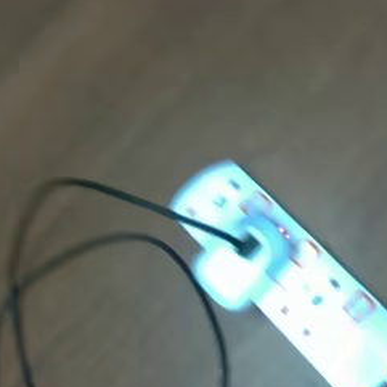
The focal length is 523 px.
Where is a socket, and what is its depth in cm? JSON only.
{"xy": [309, 293], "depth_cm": 38.0}
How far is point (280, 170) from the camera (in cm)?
42.6
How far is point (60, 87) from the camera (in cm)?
50.5
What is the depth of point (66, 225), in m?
0.482
